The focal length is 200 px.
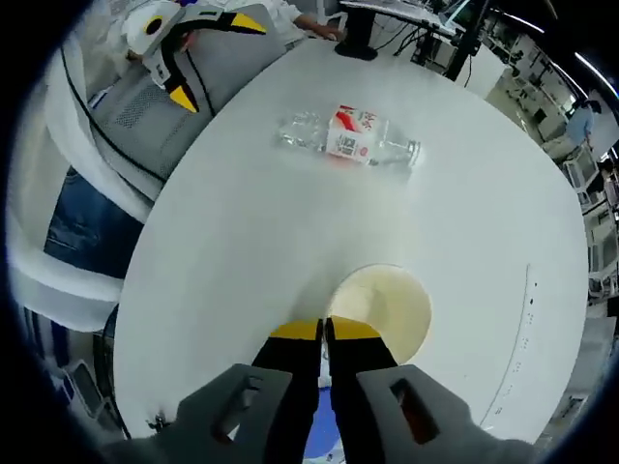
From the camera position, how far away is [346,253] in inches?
7.87

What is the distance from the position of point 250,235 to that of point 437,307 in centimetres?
21.5

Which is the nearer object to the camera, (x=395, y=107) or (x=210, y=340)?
(x=210, y=340)

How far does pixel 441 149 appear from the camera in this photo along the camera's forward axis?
0.257 metres

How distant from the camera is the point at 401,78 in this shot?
0.325m

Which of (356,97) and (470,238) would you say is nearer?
(470,238)

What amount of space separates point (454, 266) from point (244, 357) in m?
0.248

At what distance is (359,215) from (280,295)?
0.376ft

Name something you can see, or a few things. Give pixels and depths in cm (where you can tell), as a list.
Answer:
- bottle (353, 135): 19.2 cm
- cup (387, 304)
- black stand (360, 43)

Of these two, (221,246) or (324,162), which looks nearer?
(221,246)

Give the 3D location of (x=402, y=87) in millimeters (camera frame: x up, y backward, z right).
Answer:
(270, -311, 160)

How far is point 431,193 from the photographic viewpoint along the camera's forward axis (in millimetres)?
229

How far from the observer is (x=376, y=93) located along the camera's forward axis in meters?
0.295

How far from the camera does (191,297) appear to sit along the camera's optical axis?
0.177m

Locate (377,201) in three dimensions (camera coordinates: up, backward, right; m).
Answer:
(0.026, -0.221, 0.063)

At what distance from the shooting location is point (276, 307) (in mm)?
179

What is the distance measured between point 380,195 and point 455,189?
11.7 centimetres

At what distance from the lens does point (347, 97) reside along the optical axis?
0.285 metres
